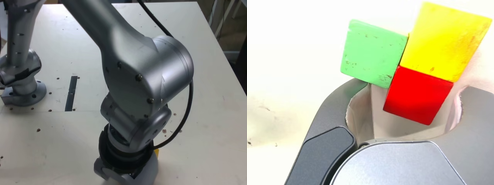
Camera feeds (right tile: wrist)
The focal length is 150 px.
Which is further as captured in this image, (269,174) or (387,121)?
(269,174)

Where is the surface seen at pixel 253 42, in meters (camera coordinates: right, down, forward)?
(-0.132, -0.057, 0.170)

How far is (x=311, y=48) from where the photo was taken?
0.157m

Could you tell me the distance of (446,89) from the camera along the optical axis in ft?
0.322

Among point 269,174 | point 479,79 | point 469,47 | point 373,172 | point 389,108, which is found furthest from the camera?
point 269,174

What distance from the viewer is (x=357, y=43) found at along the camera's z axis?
9.7 centimetres

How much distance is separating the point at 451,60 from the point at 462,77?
58 millimetres

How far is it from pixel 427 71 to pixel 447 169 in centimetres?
6.1

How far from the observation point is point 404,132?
0.178 metres

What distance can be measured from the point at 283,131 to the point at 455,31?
253 mm

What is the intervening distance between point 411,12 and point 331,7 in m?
0.070

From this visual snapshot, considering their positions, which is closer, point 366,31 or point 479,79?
point 366,31

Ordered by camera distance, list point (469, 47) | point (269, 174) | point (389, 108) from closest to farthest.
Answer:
1. point (469, 47)
2. point (389, 108)
3. point (269, 174)

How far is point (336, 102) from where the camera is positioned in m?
0.090

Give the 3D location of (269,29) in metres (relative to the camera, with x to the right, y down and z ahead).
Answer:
(-0.106, -0.067, 0.158)

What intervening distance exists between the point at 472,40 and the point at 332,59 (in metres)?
0.121

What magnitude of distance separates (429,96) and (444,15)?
0.161 feet

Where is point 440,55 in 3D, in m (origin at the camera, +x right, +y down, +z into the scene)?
(0.043, -0.022, 0.090)

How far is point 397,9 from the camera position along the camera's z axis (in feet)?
0.406

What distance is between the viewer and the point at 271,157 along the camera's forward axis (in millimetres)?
276

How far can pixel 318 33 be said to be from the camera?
148 mm

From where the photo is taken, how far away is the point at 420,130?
0.171 m

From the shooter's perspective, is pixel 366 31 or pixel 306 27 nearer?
pixel 366 31
